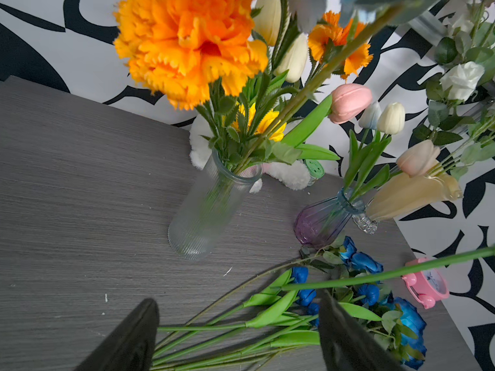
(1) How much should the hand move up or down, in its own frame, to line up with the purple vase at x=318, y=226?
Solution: down by 7.4 inches
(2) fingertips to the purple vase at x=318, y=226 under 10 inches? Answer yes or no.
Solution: no
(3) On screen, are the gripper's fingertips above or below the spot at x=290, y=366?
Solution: above
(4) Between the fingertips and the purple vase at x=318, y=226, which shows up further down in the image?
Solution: the fingertips
